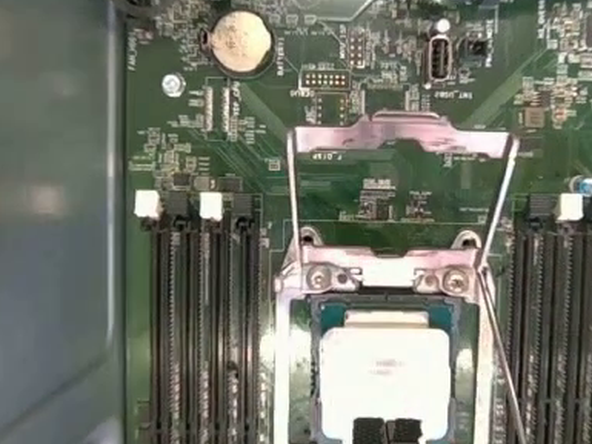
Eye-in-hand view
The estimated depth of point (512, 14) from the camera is 20 cm.
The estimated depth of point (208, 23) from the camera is 20 cm.
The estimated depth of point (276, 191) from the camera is 21 cm.
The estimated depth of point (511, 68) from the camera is 20 cm.
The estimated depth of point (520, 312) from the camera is 21 cm.
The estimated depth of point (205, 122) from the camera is 21 cm.
